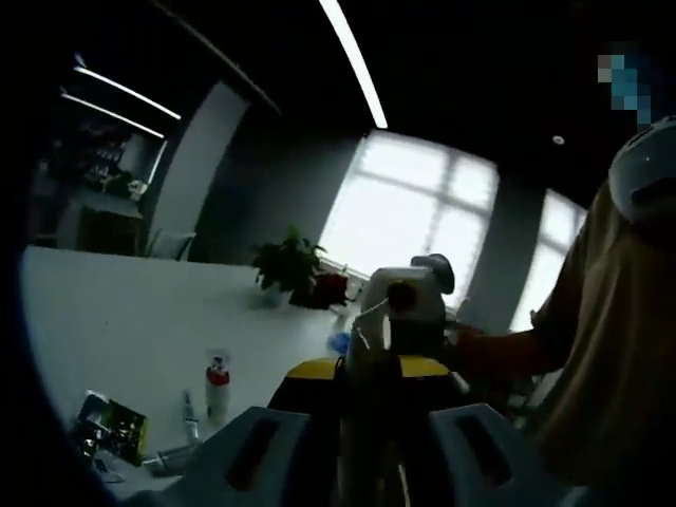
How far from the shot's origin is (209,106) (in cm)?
168.7

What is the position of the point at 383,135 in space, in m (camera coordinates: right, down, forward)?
(0.294, -1.535, 2.454)

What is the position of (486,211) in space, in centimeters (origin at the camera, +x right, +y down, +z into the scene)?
(136.1, -52.1, 210.5)

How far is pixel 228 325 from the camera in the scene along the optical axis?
66.3 centimetres

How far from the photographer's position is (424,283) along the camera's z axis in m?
0.180

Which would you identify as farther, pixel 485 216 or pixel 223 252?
pixel 223 252

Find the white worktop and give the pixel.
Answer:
(127, 317)

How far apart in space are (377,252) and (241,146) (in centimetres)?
276.2

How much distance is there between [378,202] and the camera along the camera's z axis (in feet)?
7.985

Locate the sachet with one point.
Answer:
(111, 426)

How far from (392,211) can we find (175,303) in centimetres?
217.5

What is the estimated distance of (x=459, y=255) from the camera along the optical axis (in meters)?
2.174

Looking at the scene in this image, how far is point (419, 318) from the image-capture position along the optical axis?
0.593 ft

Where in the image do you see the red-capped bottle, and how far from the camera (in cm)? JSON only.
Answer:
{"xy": [218, 382], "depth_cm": 27.2}

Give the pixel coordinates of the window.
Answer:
[401,211]

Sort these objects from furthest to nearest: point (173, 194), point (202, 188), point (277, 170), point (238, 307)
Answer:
point (277, 170) → point (202, 188) → point (173, 194) → point (238, 307)

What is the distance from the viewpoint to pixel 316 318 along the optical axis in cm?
110.3

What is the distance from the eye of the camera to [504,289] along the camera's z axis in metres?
1.978

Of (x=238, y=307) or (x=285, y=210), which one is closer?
(x=238, y=307)

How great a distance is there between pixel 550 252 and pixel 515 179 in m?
0.929

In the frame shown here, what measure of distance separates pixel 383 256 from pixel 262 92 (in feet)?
8.693
